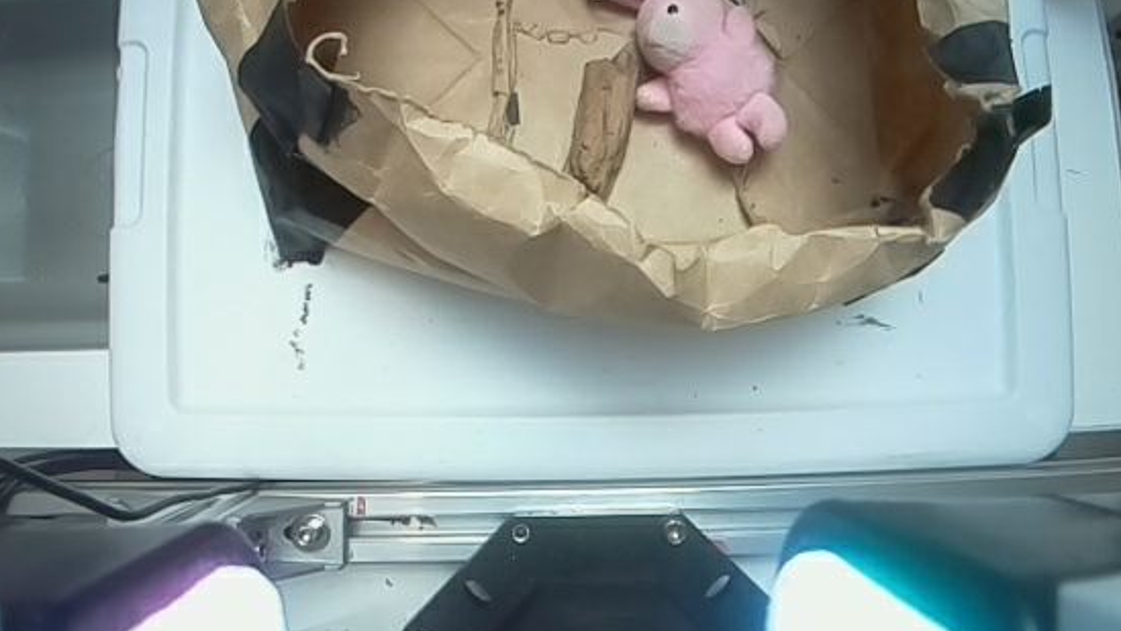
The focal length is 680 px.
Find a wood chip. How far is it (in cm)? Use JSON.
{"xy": [599, 125], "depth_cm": 27.1}
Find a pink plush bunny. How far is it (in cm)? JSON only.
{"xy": [705, 58], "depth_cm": 25.3}
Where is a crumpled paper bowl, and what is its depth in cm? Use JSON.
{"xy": [742, 274], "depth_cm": 18.1}
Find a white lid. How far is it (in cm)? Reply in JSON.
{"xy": [578, 378], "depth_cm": 27.6}
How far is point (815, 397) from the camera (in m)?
0.272
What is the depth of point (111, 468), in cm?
29.2
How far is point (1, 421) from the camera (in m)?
0.296
